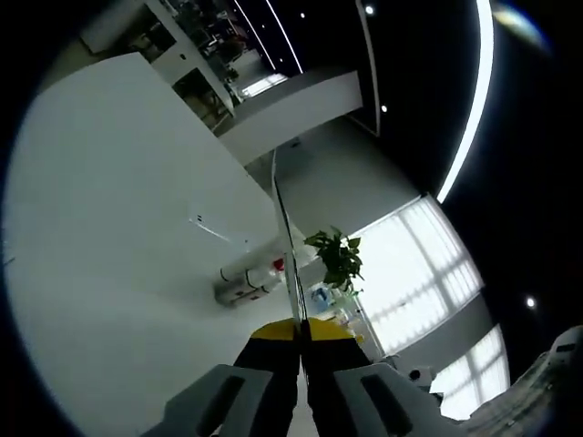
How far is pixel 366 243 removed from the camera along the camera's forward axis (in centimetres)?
252.0

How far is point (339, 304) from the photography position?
46.83 inches

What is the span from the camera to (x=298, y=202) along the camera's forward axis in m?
2.937

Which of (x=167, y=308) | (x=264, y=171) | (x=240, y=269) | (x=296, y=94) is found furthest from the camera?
(x=264, y=171)

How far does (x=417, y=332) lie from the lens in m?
1.886

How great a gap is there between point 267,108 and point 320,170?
4.398ft

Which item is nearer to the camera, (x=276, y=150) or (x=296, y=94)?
(x=296, y=94)

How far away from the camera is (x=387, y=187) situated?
2.652 metres

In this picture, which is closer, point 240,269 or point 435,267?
point 240,269

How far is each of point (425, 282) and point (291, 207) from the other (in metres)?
2.253

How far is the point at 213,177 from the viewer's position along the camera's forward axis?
1.840ft

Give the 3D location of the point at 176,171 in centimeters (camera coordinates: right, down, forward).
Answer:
(-28.9, -13.8, 36.8)

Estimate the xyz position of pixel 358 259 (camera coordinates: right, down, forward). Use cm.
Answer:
(34.1, 17.0, 107.9)

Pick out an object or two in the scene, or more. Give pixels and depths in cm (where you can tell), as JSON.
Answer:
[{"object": "white bottles", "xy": [248, 280], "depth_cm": 29.7}, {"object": "white table", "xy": [118, 237]}, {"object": "potted plant", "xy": [338, 259], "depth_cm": 107.9}]

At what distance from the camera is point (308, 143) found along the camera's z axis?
331.2 centimetres

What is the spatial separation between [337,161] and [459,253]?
7.953ft

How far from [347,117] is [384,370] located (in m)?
4.152

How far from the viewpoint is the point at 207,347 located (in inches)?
8.80
